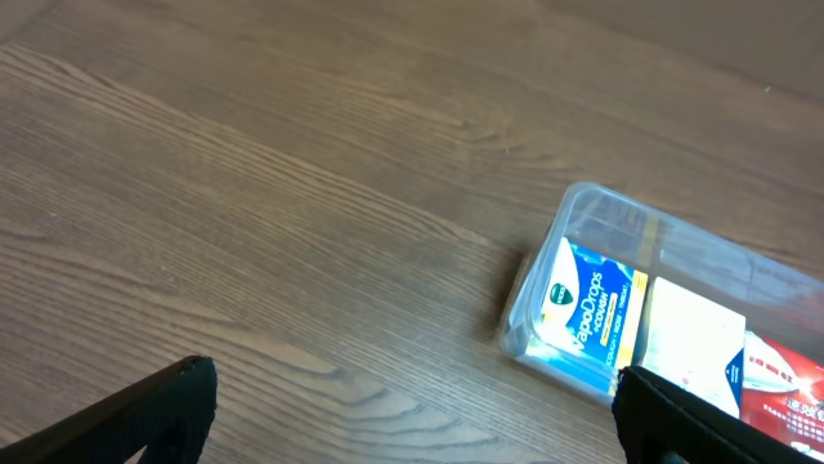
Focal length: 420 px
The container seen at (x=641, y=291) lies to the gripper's right.
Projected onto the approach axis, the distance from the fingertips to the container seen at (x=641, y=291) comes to 0.226 metres.
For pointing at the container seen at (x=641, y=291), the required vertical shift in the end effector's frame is down.
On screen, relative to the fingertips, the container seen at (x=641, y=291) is higher.
